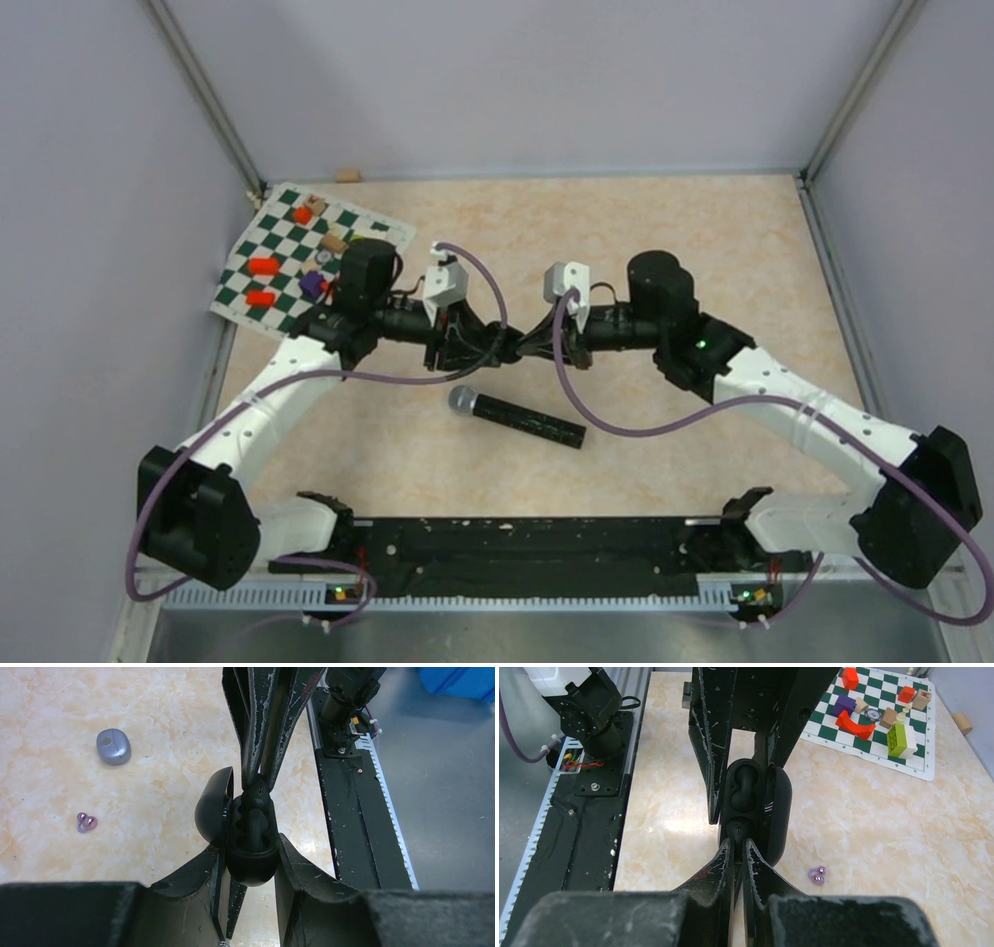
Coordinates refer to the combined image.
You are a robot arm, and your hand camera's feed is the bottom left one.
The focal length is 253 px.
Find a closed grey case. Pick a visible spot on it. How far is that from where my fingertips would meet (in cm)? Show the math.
Where the fingertips would meet: pixel (251, 839), depth ≈ 14.9 cm
Closed grey case: pixel (113, 745), depth ≈ 39.2 cm
Ahead = object depth − fingertip depth = 39.2 − 14.9 = 24.3 cm
Right of the fingertips ≈ -21.6 cm
Down from the fingertips ≈ -11.5 cm
Straight-line distance = √(ahead² + right² + down²) = √(24.3² + (-21.6)² + (-11.5)²) = 34.5 cm
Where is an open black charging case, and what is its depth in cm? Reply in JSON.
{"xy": [251, 866], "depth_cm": 10.3}
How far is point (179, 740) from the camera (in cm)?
45.1
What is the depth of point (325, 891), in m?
0.07
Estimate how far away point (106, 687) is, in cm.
48.1
